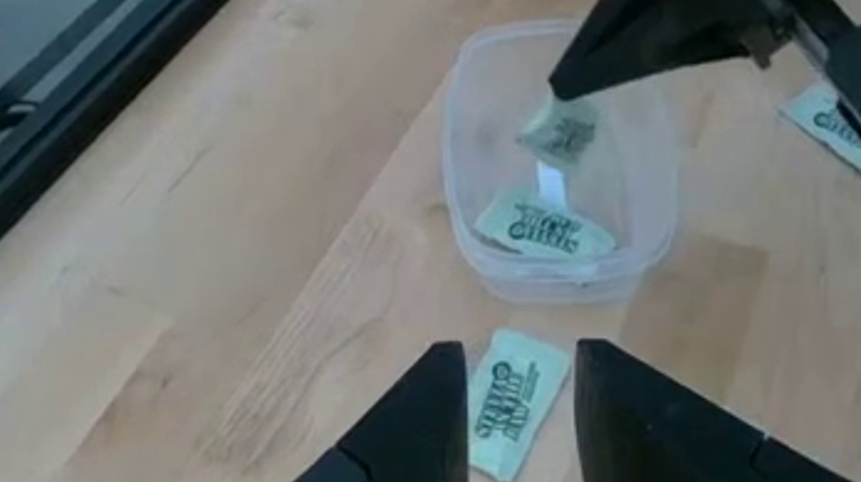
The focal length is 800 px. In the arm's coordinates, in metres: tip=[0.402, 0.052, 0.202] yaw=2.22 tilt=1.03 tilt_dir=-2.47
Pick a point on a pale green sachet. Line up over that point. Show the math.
Pale green sachet: pixel (518, 379)
Spot straight below the gripper: below the picture
Error right in the picture ≈ 0.014 m
Error up in the picture ≈ 0.103 m
Picture right, in the arm's axes = (cos(yaw), sin(yaw)) = (cos(2.22), sin(2.22)) = (-0.605, 0.797)
Picture up, in the arm's axes = (-sin(yaw), cos(yaw)) = (-0.797, -0.605)
Move = error right × picture right + error up × picture up = 0.014 × (-0.605, 0.797) + 0.103 × (-0.797, -0.605) = (-0.091, -0.051) m
Goal = tip + move = (0.402, 0.052) + (-0.091, -0.051) = (0.311, 0.001) m
Distance to move = √((-0.091)² + (-0.051)²) = 0.104 m
Lined up before moving (within 0.02 m)? 0.104 ≥ 0.02, so no
